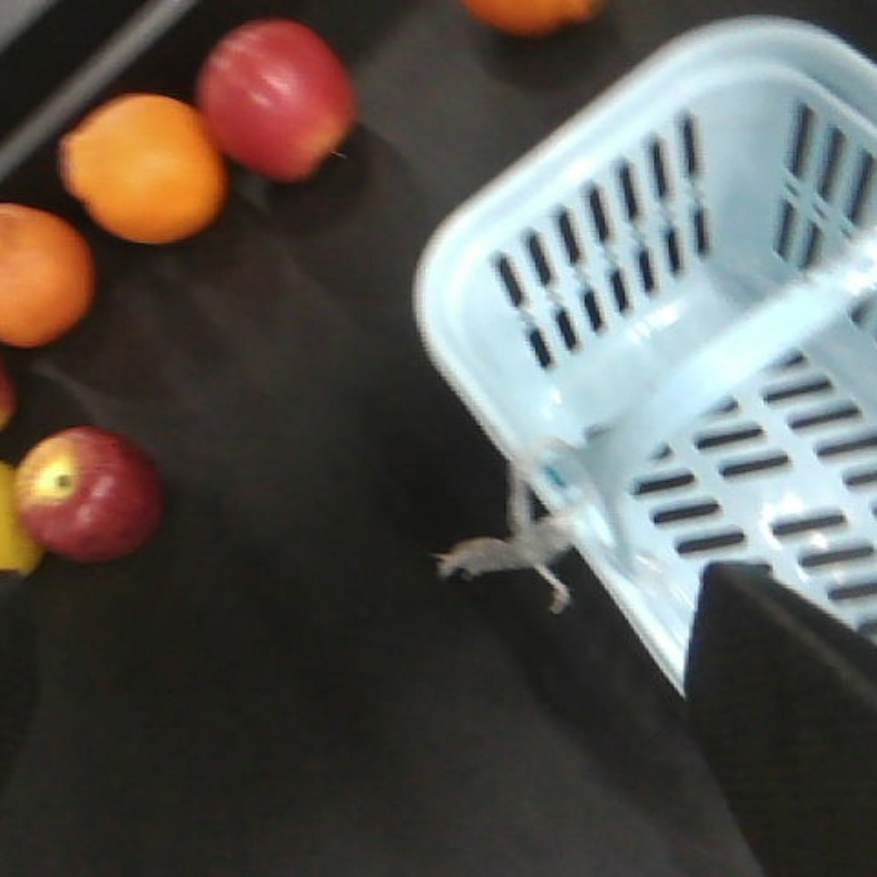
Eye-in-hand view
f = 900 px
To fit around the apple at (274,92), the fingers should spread 3.6 in.
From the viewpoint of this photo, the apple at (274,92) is 20.8 in away.
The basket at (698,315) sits 18.2 in from the camera.
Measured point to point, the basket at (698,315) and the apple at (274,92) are 10.6 in apart.
